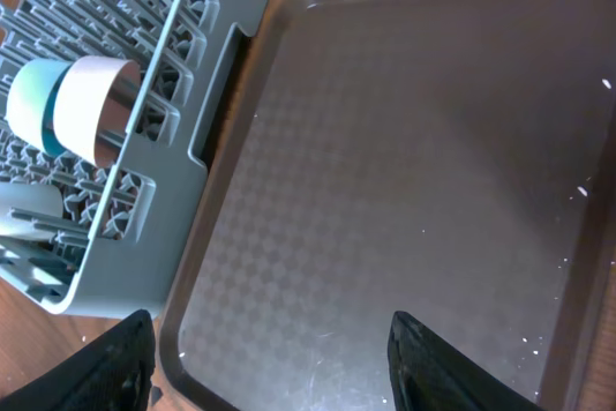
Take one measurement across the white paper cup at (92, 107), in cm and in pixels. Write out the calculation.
Actual size ≈ 9.9 cm
Edge pixels: (78, 155), (108, 58)
Size in the image = √((108 - 78)² + (155 - 58)²) = 102 px
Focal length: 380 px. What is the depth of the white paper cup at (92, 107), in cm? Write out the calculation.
Distance from the camera = focal length · actual size / size in the image = 380 · 9.9 / 102 = 36.9 cm
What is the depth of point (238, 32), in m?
0.39
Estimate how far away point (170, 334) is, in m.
0.36
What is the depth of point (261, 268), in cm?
33.0
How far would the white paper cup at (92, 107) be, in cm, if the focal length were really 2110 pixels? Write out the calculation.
Distance from the camera = focal length · actual size / size in the image = 2110 · 9.9 / 102 = 204.8 cm
